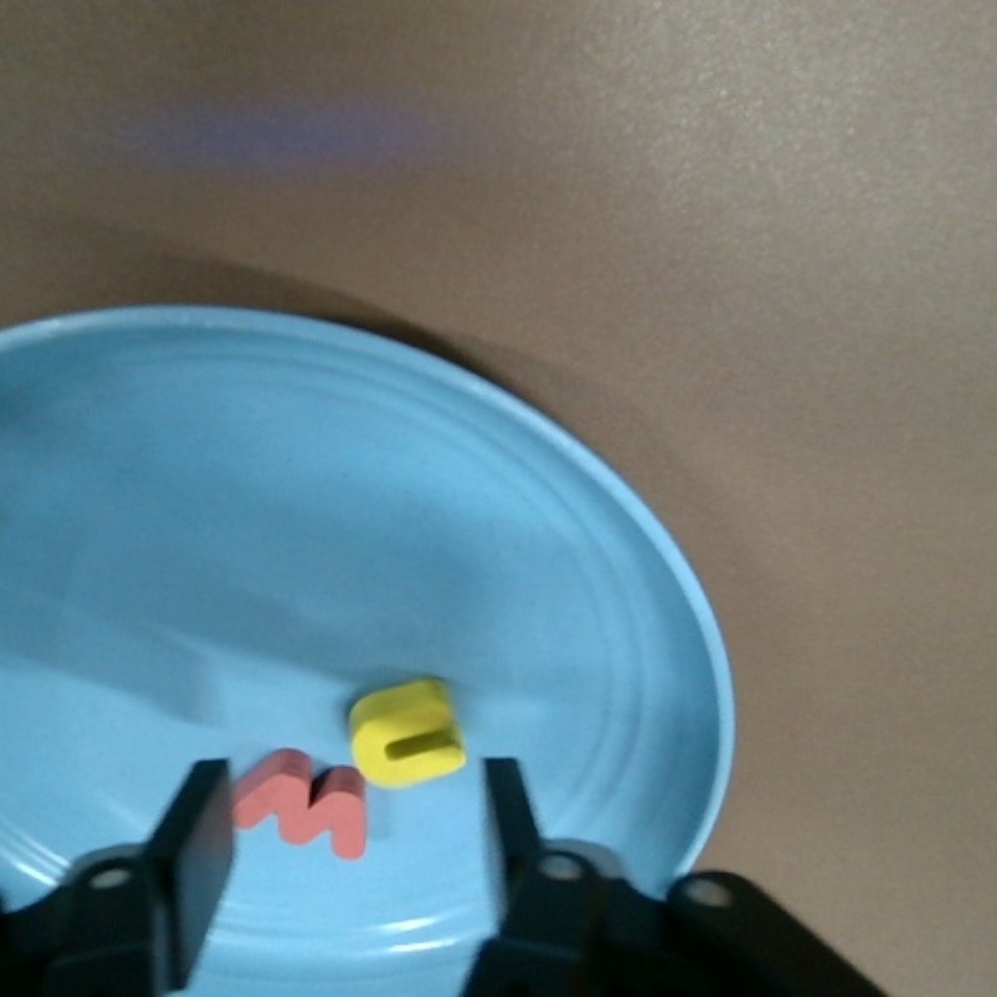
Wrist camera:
(1) The blue plate seen at <55, 539> remains still. In the picture, must the red-pink letter seen at <304, 800> travel down or up to get to it?
Solution: up
(2) which direction does the blue plate seen at <55, 539> need to be dragged to reach the small yellow letter seen at <406, 734>, right or left?
Solution: right
(3) Which way, left or right, should the blue plate seen at <55, 539> be dragged across the image to reach the red-pink letter seen at <304, 800>?
Solution: right
(4) In this photo, which way must the small yellow letter seen at <406, 734> travel vertically to reach the blue plate seen at <55, 539>: up or down?
Solution: up
